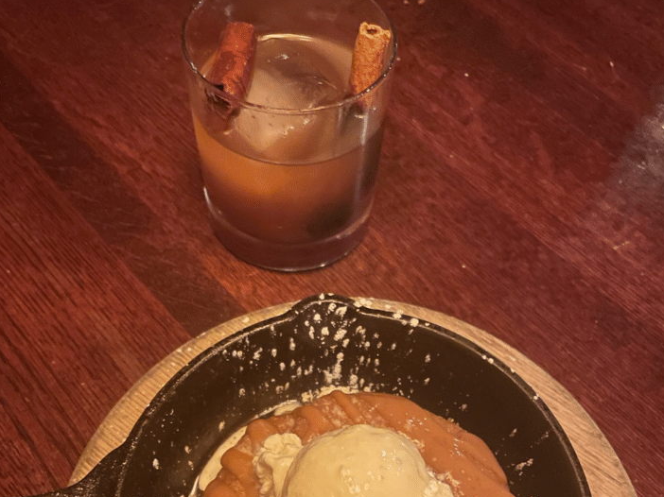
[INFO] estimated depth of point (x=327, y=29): 40.8cm.
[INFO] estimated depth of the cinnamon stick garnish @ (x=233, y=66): 37.8cm.
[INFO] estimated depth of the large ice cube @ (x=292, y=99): 38.6cm.
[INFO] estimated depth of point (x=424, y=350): 38.0cm.
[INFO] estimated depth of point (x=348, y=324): 38.3cm.
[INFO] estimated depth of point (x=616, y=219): 45.6cm.
